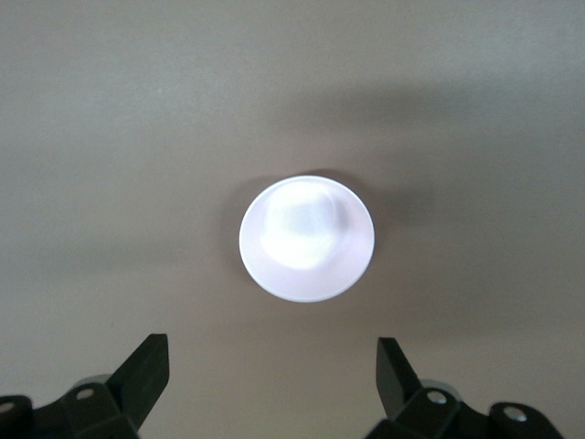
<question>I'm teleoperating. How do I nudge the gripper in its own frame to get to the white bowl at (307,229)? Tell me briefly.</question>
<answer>2.2 cm to the right, 4.1 cm up and 18.5 cm forward.</answer>
